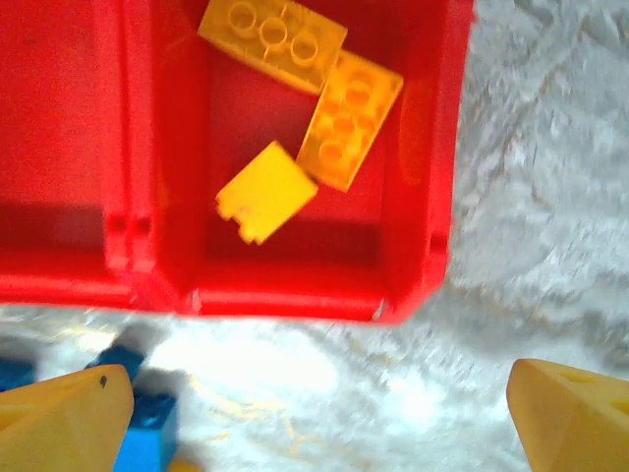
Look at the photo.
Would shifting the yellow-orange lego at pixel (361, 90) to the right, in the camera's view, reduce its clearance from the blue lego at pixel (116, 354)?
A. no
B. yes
A. no
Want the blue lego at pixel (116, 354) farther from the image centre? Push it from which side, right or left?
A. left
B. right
B. right
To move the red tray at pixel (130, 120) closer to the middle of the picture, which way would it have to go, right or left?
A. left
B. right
B. right
